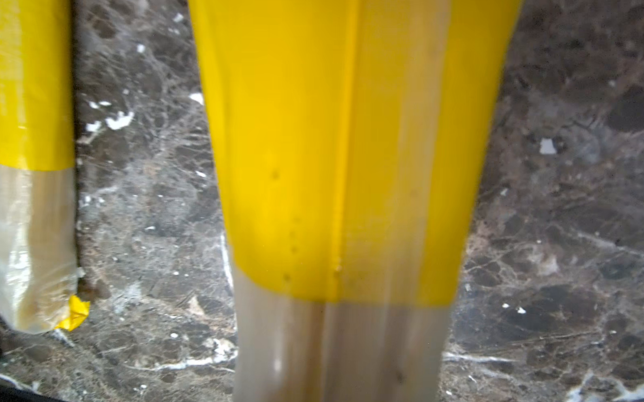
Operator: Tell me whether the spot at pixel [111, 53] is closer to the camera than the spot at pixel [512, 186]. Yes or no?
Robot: No
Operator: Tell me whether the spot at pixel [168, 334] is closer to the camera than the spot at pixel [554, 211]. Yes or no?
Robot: No
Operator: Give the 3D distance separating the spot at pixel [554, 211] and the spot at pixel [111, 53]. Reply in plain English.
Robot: The segment joining the spot at pixel [554, 211] and the spot at pixel [111, 53] has a length of 0.251 metres.
